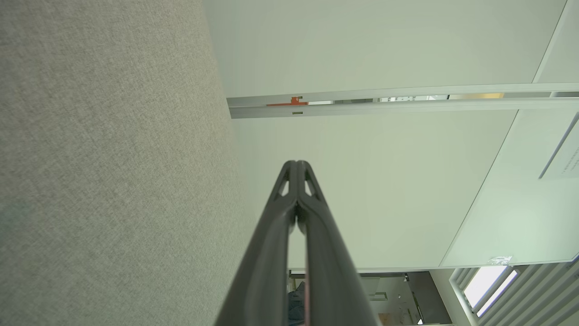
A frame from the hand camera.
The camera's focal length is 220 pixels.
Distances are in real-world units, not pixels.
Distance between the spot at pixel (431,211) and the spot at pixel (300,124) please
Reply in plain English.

Looks like 691 millimeters.

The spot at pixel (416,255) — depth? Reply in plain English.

Somewhere near 1085 millimeters.

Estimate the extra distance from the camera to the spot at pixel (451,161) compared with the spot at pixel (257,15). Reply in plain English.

Looks like 191 millimeters.

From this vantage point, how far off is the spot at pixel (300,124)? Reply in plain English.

Close to 769 millimeters.

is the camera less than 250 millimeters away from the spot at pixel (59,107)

Yes.

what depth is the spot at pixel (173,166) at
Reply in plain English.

Close to 233 millimeters.

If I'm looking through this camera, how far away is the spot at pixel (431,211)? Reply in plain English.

927 millimeters from the camera.

